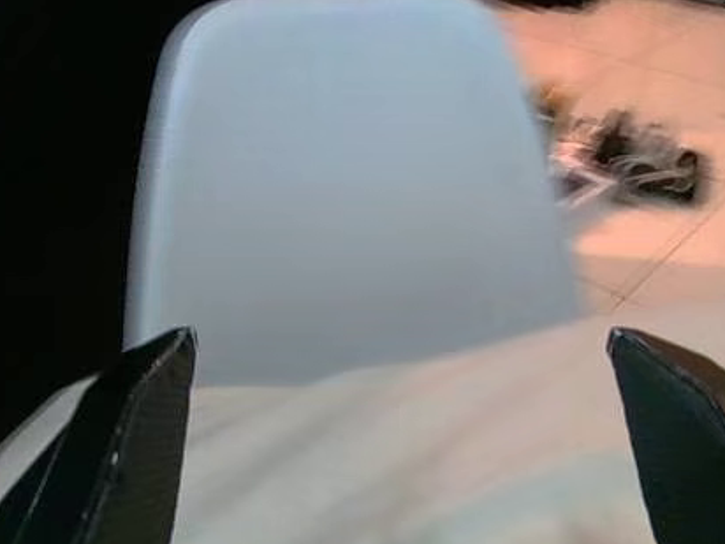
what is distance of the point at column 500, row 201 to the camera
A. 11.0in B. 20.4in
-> B.
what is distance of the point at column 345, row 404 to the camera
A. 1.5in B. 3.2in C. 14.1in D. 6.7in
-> C.
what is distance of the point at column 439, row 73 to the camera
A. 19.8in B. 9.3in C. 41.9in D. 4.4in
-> A.
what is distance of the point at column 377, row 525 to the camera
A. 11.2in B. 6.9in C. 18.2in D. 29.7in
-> A.
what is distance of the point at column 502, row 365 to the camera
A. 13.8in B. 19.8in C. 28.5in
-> A.
